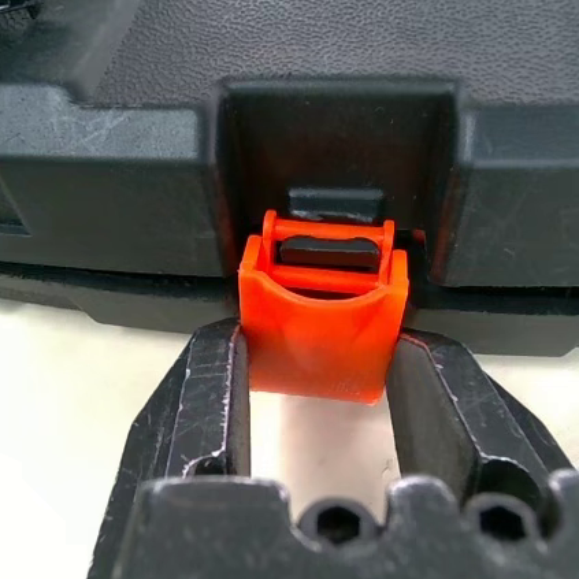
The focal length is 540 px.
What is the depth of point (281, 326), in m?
0.09
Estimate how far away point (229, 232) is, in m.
0.09
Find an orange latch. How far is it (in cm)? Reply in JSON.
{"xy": [326, 345], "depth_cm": 9.2}
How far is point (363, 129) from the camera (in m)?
0.08
